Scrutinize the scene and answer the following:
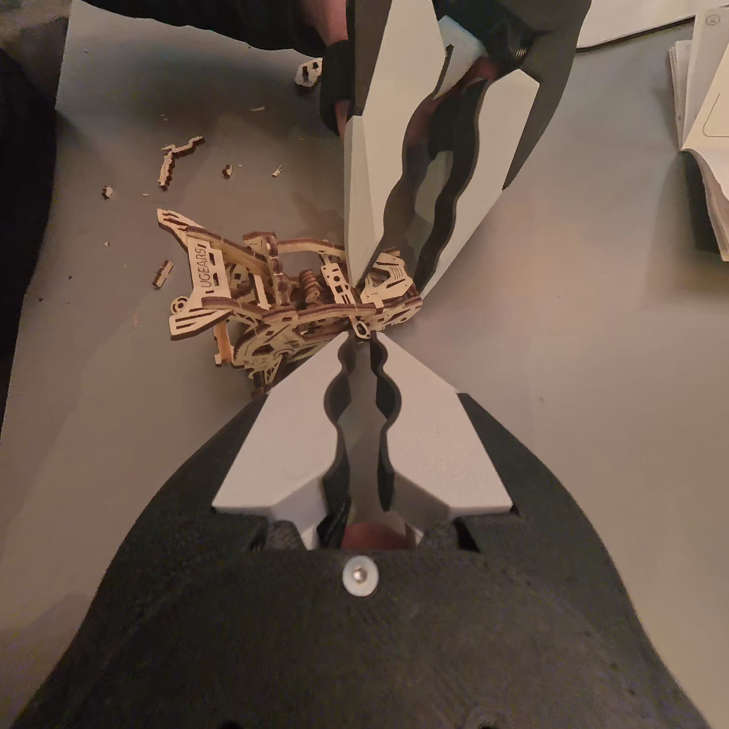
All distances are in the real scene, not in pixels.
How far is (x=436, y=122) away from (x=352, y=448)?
172 mm

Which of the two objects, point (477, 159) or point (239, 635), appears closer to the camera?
point (239, 635)

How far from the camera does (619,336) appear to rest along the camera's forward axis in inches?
5.96

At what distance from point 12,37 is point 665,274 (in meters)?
0.620

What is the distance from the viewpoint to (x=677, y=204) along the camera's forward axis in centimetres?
16.8

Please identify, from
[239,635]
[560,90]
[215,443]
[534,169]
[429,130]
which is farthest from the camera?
[534,169]

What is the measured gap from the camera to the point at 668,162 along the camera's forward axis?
0.177 metres

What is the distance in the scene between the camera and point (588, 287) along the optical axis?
0.528ft

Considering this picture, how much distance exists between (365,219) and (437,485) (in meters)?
0.108

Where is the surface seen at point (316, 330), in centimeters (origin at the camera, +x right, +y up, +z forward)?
(-2.2, 1.6, 14.2)

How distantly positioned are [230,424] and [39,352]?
202 mm

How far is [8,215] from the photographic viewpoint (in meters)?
0.200

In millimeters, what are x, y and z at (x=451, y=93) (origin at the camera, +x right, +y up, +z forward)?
(42, 132, 149)

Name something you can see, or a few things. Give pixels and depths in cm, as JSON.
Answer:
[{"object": "grey table", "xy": [552, 355], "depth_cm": 15.3}]

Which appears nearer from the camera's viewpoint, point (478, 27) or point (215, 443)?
point (215, 443)

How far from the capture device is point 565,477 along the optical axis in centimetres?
13.6

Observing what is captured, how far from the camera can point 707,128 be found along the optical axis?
0.558 ft

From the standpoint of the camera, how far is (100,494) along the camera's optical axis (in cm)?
16.0
